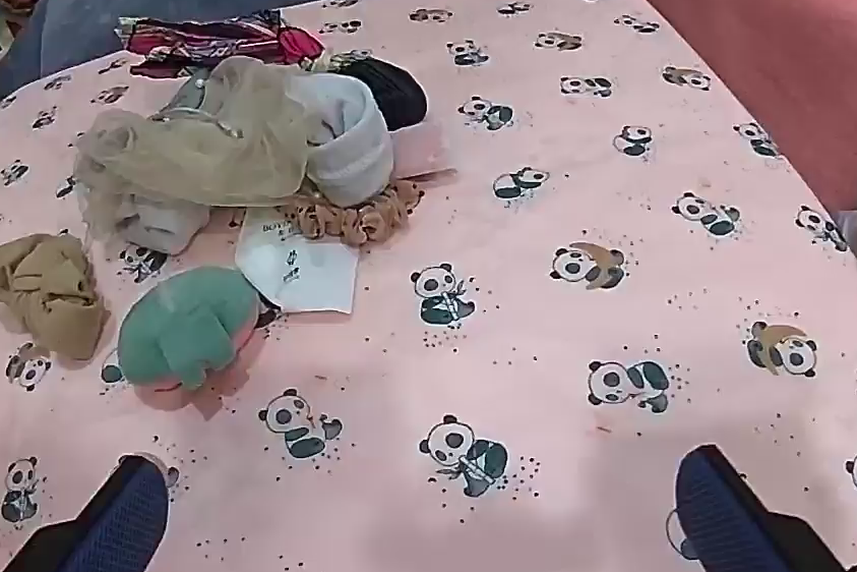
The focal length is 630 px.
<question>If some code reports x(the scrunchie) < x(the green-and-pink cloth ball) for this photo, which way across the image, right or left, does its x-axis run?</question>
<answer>left</answer>
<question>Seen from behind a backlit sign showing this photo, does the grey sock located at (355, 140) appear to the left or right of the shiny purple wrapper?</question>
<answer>left</answer>
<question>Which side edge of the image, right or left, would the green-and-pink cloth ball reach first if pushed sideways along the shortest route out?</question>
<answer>left</answer>
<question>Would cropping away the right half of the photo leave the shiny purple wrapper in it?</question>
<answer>yes</answer>
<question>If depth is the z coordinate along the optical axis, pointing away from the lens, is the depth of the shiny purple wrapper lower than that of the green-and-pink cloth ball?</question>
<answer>no</answer>
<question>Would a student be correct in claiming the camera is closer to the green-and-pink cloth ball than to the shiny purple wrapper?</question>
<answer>yes</answer>
